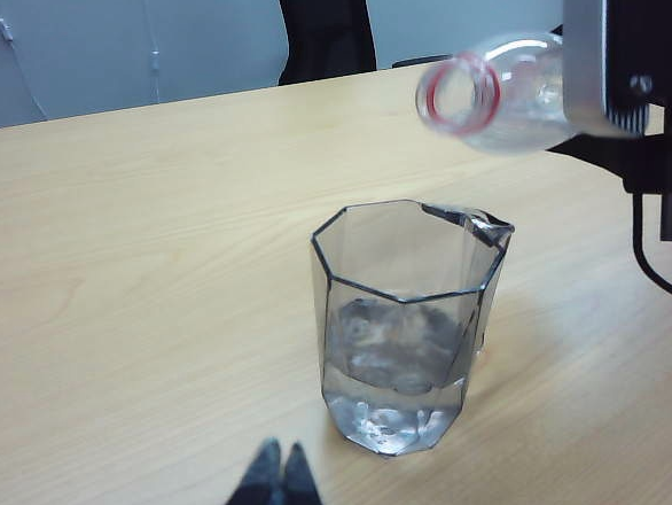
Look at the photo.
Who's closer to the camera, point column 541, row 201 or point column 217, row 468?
Point column 217, row 468
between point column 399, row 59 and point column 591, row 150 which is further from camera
Point column 399, row 59
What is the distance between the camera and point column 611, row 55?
200 millimeters
